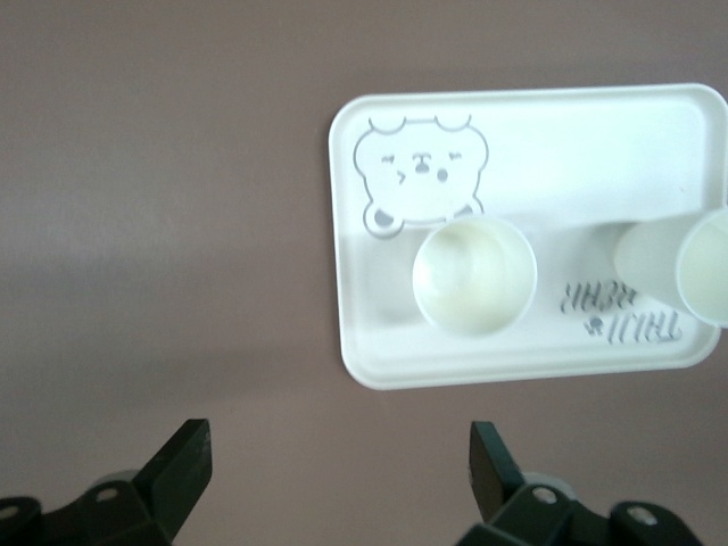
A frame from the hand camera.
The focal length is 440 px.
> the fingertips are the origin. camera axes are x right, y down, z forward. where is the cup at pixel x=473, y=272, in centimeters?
(9.4, -6.7, 18.4)
